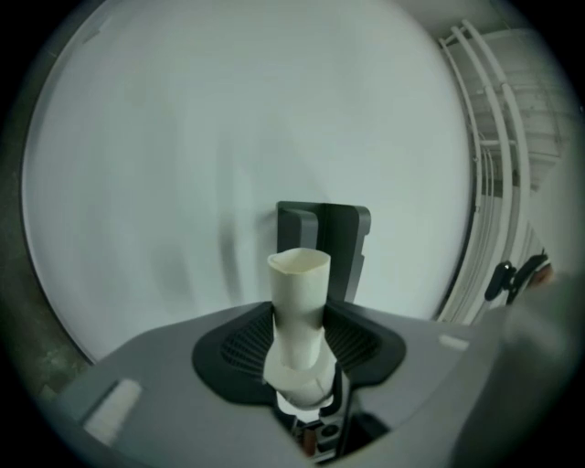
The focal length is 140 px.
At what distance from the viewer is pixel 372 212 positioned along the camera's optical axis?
0.806ft

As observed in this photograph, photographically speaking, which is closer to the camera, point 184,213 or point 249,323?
point 249,323

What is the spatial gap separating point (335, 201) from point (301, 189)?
62 millimetres

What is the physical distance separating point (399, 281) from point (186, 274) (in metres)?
0.488

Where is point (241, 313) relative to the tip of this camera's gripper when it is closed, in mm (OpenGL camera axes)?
(-43, 0, 28)

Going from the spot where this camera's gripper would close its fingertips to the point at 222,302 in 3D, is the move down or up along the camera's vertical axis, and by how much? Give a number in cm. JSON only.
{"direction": "down", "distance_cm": 6.3}

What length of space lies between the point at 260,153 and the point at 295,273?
0.176 m

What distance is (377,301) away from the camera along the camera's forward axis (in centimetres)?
30.2

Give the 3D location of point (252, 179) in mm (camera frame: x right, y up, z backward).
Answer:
(-58, 77, -184)

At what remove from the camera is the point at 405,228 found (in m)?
0.280

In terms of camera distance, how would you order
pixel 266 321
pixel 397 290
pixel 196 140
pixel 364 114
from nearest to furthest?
pixel 266 321 < pixel 196 140 < pixel 364 114 < pixel 397 290

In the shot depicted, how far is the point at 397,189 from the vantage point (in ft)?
0.829

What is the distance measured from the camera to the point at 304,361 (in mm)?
103

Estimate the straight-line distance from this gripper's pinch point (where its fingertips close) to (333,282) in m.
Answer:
0.105

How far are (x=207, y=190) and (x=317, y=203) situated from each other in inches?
6.52

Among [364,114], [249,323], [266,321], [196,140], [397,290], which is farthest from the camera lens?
[397,290]

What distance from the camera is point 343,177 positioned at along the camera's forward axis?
0.218 metres

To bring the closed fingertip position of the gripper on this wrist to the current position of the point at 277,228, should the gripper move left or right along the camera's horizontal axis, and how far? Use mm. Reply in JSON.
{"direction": "left", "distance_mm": 32}

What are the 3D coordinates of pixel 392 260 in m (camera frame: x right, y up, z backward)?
(0.238, -0.065, -0.287)

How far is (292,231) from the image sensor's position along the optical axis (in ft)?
0.528

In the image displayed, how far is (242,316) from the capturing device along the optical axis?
78 millimetres

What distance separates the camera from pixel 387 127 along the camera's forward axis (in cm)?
21.8

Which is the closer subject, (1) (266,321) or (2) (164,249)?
(1) (266,321)

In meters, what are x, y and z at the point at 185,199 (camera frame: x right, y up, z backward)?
(-0.154, 0.049, -0.163)

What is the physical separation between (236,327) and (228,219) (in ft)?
0.508

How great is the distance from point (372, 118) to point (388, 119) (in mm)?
53
